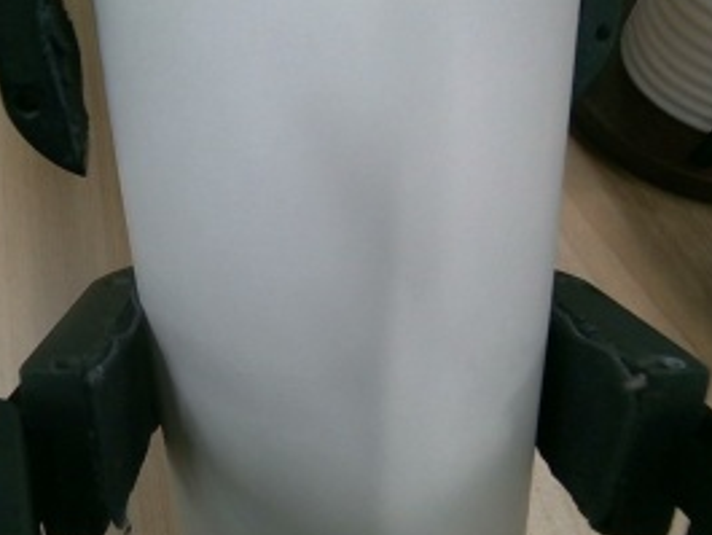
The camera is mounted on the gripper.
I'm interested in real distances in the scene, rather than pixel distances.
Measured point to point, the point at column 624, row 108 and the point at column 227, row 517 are 192 mm apart.
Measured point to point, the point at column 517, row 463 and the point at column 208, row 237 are 50 mm apart.
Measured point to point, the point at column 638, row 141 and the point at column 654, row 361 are 154 mm apart.
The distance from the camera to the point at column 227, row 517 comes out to 76 mm.
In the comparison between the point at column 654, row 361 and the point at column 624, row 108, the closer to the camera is the point at column 654, row 361.
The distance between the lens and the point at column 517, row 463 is 80 mm.
